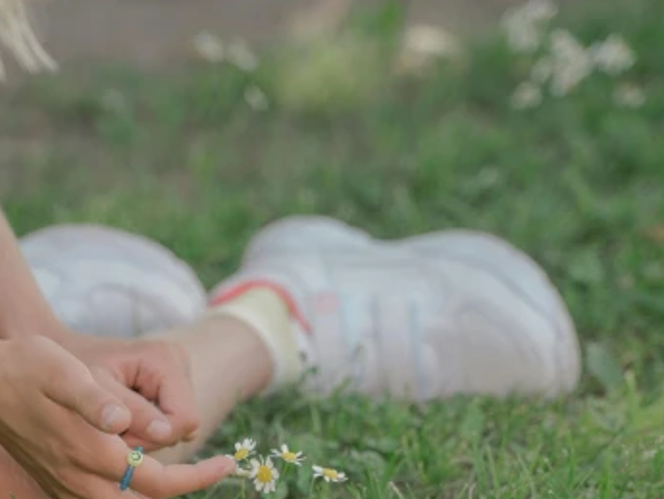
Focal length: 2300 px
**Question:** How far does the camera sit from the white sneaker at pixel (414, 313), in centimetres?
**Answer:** 155 centimetres.

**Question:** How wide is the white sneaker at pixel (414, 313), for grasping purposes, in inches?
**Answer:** 4 inches.

